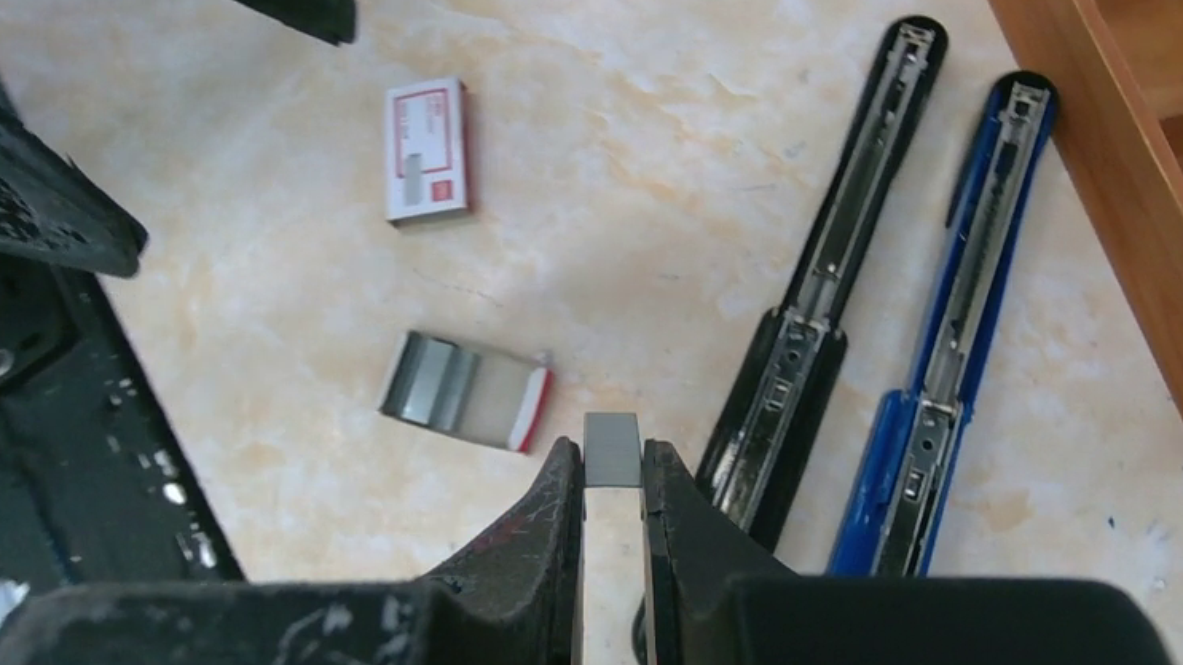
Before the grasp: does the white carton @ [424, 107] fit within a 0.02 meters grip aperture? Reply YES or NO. NO.
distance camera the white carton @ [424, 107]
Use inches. About 12.9 inches.
